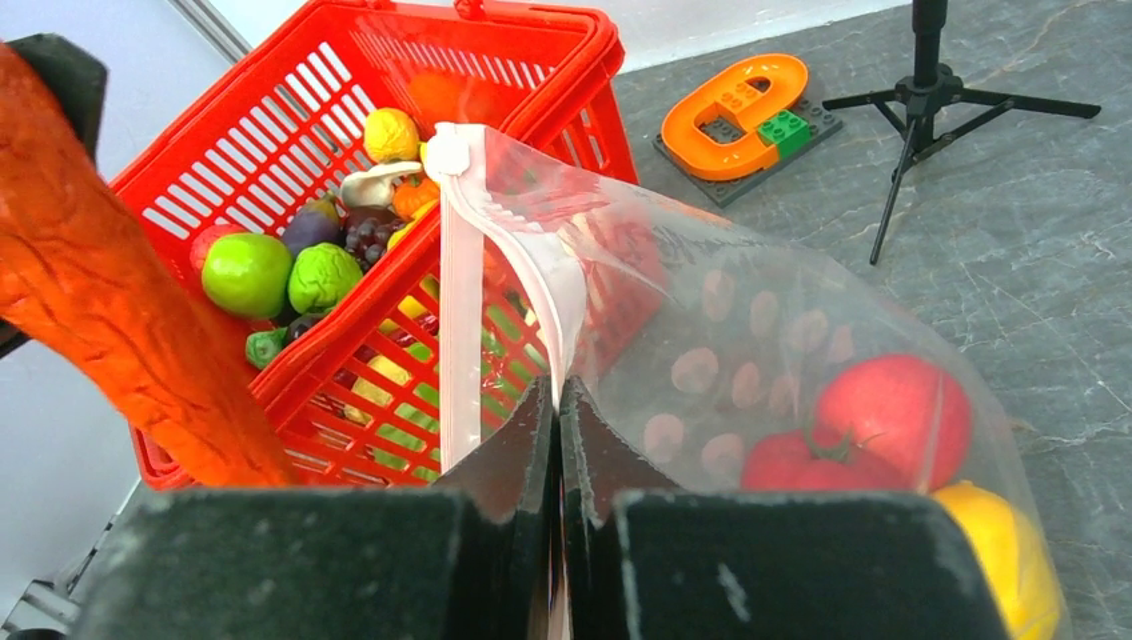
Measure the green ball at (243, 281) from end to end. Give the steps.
Actual size: about 7.3 cm
Edges: (237, 315), (253, 234)
Size in pixels = sqrt((253 - 237)^2 + (315 - 234)^2) = 83 px
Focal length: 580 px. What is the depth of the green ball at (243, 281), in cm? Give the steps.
Distance = focal length * actual size / size in pixels = 580 * 7.3 / 83 = 51.0 cm
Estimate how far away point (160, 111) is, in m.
0.78
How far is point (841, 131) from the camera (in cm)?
50.1
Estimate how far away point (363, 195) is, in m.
0.64
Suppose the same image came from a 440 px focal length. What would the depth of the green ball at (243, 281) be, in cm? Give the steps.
Distance = focal length * actual size / size in pixels = 440 * 7.3 / 83 = 38.7 cm
